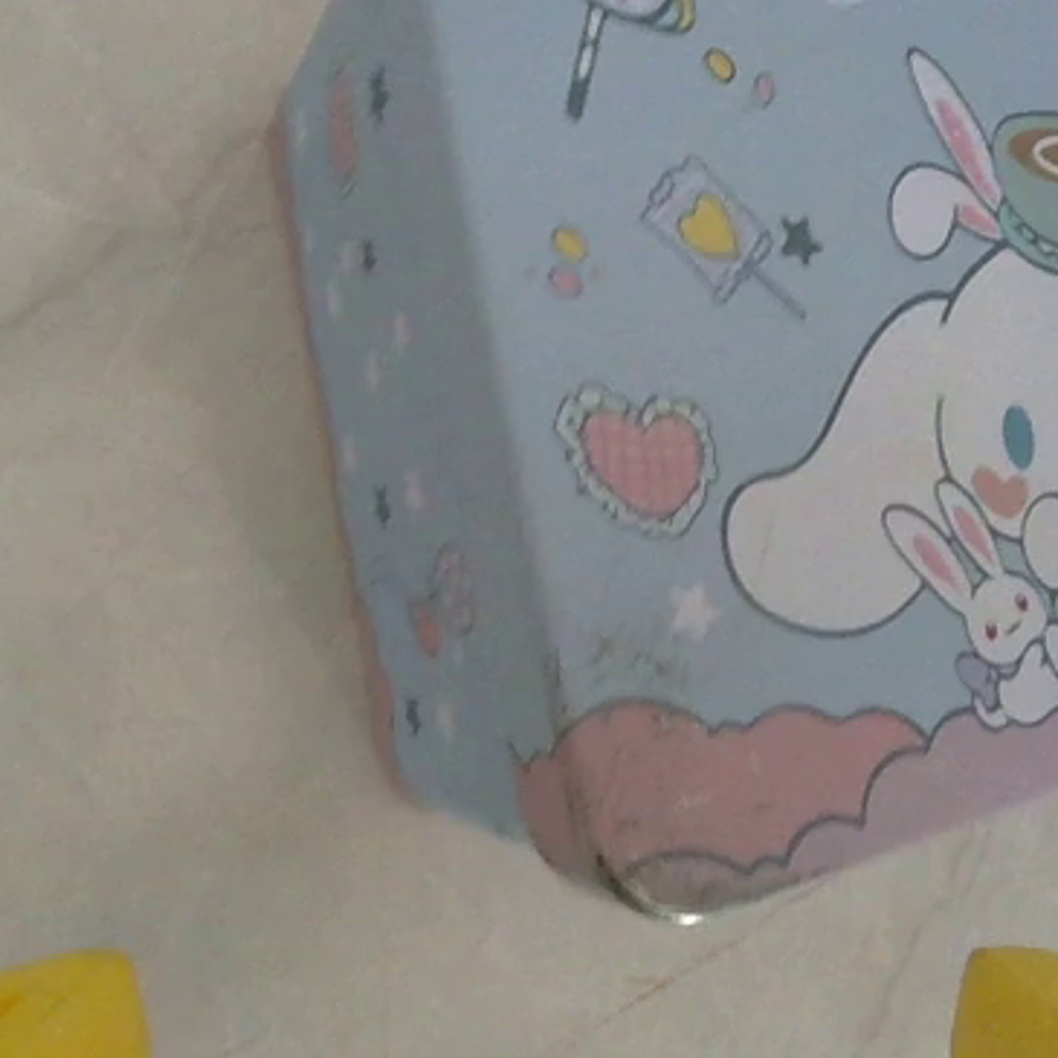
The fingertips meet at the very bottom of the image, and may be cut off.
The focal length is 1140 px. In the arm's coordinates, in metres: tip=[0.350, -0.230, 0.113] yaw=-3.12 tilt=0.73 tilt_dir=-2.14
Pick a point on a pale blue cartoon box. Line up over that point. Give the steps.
Pale blue cartoon box: at (882, 386)
Going straight down, the gripper lands at: (276, 883)
Offset right in the picture ≈ 0.051 m
Offset up in the picture ≈ 0.064 m
Picture right, in the arm's axes = (cos(yaw), sin(yaw)) = (cos(-3.12), sin(-3.12)) = (-1.000, -0.022)
Picture up, in the arm's axes = (-sin(yaw), cos(yaw)) = (0.022, -1.000)
Move = offset right × picture right + offset up × picture up = 0.051 × (-1.000, -0.022) + 0.064 × (0.022, -1.000) = (-0.050, -0.065) m
Target = tip + move = (0.350, -0.230) + (-0.050, -0.065) = (0.300, -0.295) m
Length of the move = √((-0.050)² + (-0.065)²) = 0.082 m
Lined up before moving (within 0.02 m)? 0.082 ≥ 0.02, so no
